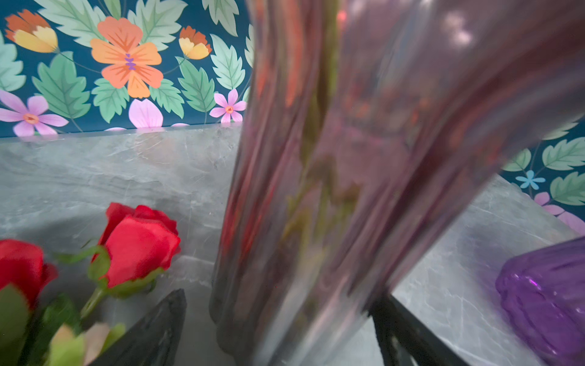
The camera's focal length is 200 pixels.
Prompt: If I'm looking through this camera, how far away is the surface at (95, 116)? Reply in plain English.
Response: The camera is separated from the surface at (95, 116) by 10.9 inches.

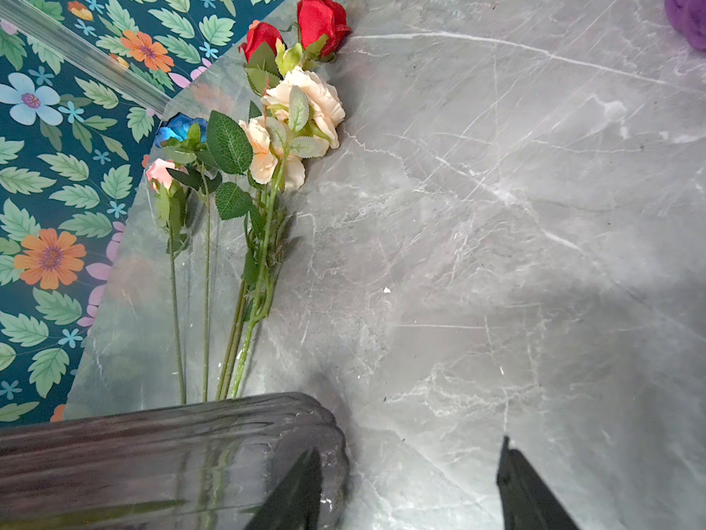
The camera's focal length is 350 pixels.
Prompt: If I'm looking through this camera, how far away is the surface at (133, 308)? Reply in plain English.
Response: The camera is separated from the surface at (133, 308) by 23.1 inches.

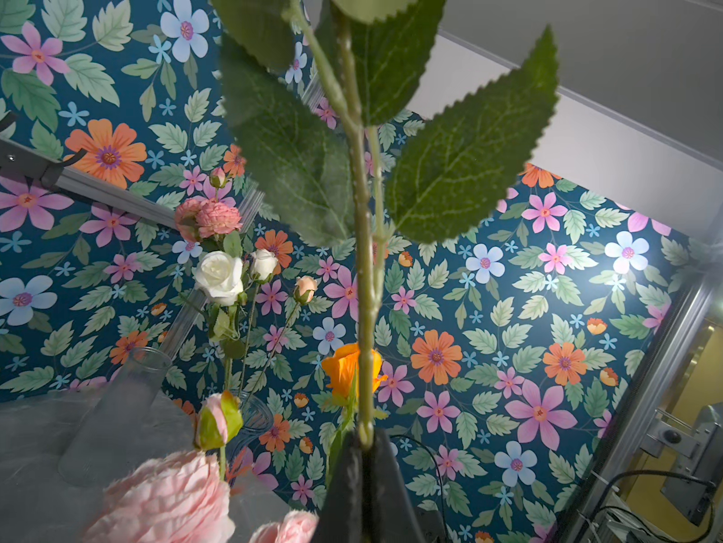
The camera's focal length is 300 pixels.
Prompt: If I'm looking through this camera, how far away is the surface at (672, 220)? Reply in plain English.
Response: The camera is separated from the surface at (672, 220) by 29.3 inches.

